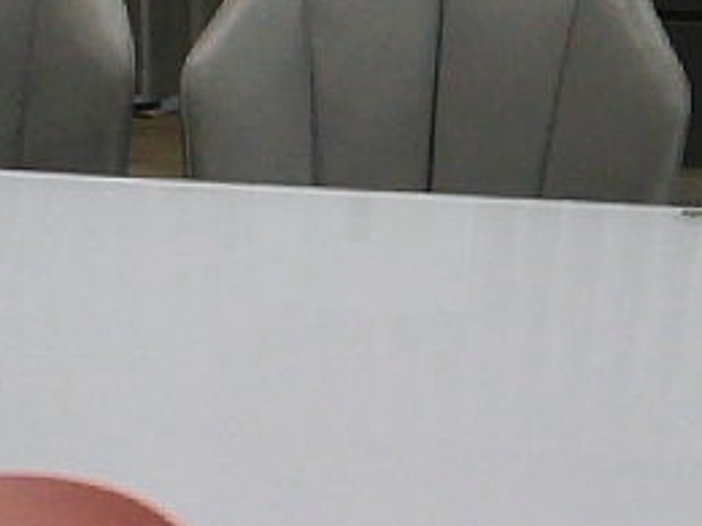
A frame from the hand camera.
- the spot at (657, 438) / the spot at (525, 60) distance (inches): 30
- the spot at (587, 147) distance to camera (inches): 49
- distance the spot at (514, 341) to the spot at (587, 147) (inches): 24
- the spot at (514, 341) depth from viewpoint (inches): 27
- which nearer the spot at (236, 192) or the spot at (657, 438): spot at (657, 438)
- the spot at (581, 408) to the spot at (241, 168) straight line (inches): 27
